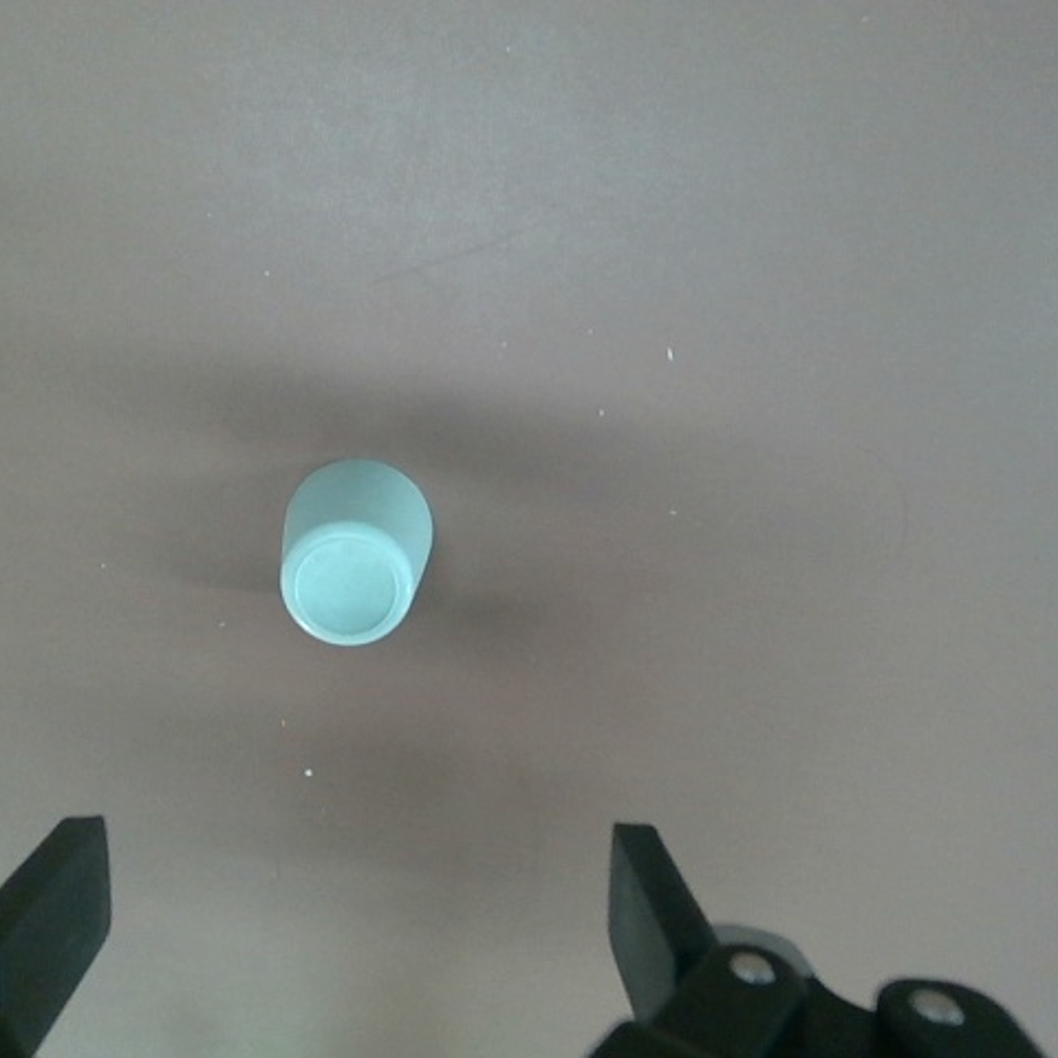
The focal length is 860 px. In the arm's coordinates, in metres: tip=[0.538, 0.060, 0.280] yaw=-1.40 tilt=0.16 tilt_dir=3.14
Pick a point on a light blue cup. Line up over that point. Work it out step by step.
Light blue cup: pixel (358, 538)
Where the gripper would land: (406, 537)
Gap right in the image ≈ -0.020 m
Gap up in the image ≈ 0.003 m
Image right, in the arm's axes = (cos(yaw), sin(yaw)) = (cos(-1.40), sin(-1.40)) = (0.170, -0.985)
Image up, in the arm's axes = (-sin(yaw), cos(yaw)) = (0.985, 0.170)
Move = gap right * image right + gap up * image up = -0.020 * (0.170, -0.985) + 0.003 * (0.985, 0.170) = (0.000, 0.020) m
New position = tip + move = (0.538, 0.060) + (0.000, 0.020) = (0.538, 0.080) m
Length of the move = sqrt(0.000^2 + 0.020^2) = 0.02000 m
Lined up before moving (within 0.02 m)? 0.02000 >= 0.02, so no
